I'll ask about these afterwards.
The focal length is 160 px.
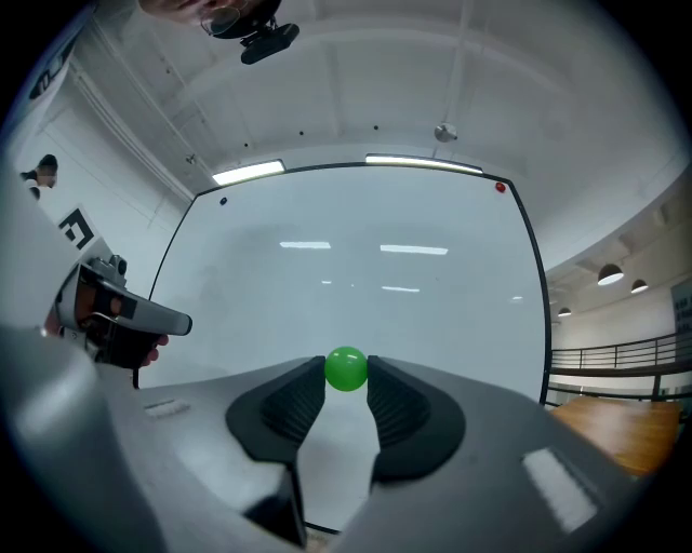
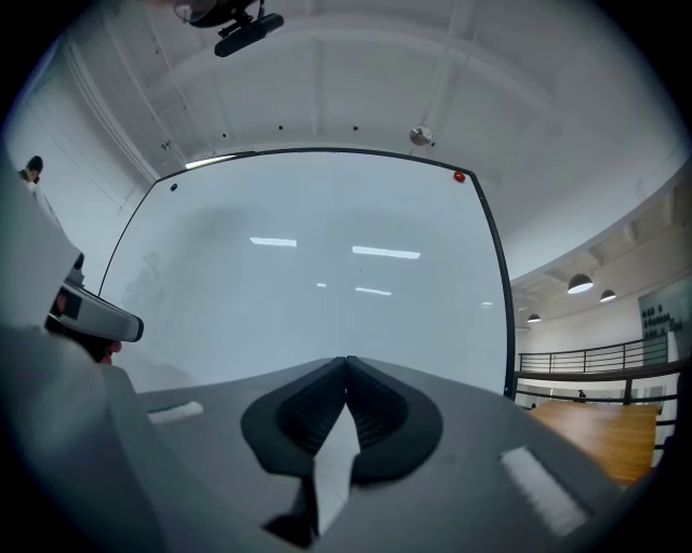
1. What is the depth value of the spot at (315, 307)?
212 millimetres
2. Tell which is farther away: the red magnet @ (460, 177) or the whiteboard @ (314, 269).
the red magnet
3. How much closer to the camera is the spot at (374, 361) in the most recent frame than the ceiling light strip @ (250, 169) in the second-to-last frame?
1408 millimetres
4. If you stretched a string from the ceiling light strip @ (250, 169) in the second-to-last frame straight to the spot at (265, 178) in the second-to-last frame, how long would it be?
1744 millimetres
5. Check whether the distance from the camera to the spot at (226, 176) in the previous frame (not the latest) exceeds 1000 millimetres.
yes
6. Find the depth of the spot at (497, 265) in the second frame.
230 millimetres
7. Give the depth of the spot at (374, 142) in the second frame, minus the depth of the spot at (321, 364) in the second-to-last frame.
1698 millimetres
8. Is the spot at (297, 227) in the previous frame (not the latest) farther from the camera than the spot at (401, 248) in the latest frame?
yes
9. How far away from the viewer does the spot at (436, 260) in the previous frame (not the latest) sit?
270 millimetres
